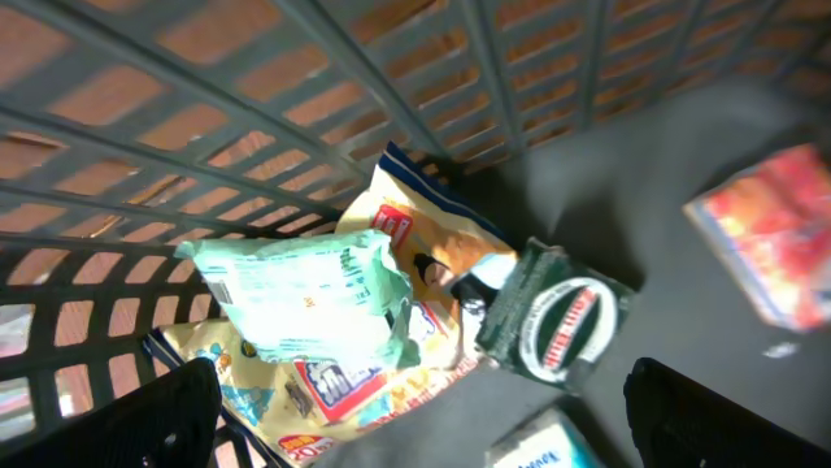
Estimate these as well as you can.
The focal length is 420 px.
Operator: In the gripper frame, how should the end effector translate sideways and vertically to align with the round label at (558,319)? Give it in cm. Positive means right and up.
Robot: 6.9, -5.5
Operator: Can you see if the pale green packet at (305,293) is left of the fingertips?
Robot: Yes.
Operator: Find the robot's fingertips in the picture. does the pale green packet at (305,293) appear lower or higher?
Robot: Higher.
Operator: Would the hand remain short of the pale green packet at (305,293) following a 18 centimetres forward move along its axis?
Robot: No.
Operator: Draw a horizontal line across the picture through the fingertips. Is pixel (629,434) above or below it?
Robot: Below.
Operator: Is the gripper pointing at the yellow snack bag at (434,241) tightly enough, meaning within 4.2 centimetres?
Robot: Yes.
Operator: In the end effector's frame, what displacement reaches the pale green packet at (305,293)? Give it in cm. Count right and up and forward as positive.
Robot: -4.8, -3.0, 8.1
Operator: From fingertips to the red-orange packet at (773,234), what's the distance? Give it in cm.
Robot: 19.1
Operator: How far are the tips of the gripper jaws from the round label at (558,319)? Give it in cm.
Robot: 13.0
